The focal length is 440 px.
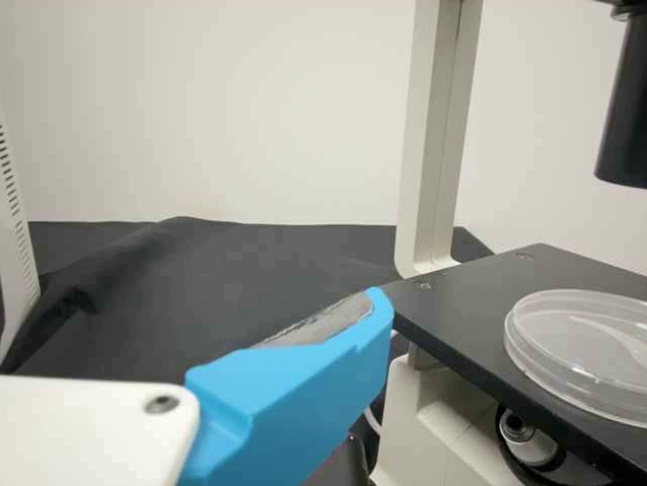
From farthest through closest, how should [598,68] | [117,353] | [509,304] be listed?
[598,68] → [117,353] → [509,304]

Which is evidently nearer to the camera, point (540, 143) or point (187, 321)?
point (187, 321)

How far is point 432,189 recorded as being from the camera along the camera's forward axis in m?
0.286

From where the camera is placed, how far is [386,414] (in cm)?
28.2

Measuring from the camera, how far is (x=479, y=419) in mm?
256

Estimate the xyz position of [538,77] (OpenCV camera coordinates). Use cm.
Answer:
(27.6, -21.2, 57.5)

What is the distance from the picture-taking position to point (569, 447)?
0.153 m

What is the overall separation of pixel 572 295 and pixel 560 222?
18.21 inches

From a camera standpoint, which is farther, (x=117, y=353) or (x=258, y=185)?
(x=258, y=185)

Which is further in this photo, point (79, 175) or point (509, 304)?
point (79, 175)

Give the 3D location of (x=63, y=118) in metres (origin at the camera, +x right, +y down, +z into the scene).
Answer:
(-0.374, -0.180, 0.639)

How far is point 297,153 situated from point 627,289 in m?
0.488

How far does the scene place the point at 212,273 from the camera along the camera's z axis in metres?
0.539

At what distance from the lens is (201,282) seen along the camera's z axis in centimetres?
52.3

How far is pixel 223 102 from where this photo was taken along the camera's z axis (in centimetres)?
63.2

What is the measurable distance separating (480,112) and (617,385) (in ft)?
1.699

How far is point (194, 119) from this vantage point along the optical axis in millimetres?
641

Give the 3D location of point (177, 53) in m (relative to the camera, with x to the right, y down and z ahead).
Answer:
(-0.198, -0.258, 0.606)

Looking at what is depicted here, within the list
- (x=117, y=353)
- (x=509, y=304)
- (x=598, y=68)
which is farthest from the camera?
(x=598, y=68)

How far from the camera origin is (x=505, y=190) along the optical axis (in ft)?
2.128

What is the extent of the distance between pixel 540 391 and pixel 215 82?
1.911ft

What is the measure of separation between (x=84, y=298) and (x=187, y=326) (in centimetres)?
11.5

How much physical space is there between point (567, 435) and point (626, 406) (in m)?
0.022
